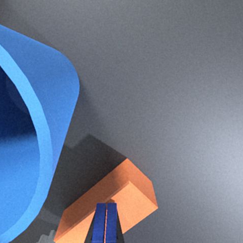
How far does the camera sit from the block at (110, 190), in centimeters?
around 14cm
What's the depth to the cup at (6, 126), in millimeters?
around 121mm
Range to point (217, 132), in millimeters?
around 152mm
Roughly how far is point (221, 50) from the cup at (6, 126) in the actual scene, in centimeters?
around 14cm
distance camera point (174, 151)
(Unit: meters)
around 0.16m
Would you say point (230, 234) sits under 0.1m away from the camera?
no
